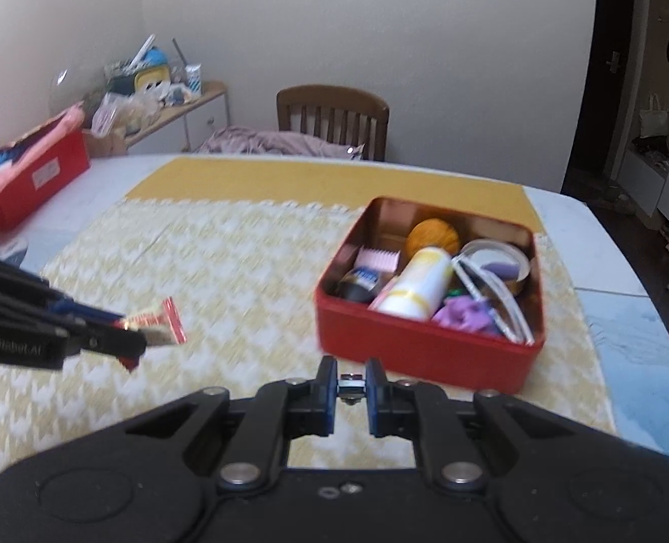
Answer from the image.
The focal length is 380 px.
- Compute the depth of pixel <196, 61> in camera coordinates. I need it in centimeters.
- About 120 centimeters.
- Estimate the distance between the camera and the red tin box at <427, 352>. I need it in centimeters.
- About 28 centimeters.
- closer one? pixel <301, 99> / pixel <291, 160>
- Pixel <291, 160>.
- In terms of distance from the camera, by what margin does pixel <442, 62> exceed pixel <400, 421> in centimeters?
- About 99 centimeters.
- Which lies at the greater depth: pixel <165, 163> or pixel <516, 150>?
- Pixel <516, 150>.
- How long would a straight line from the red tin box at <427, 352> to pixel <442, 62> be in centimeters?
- About 114 centimeters.
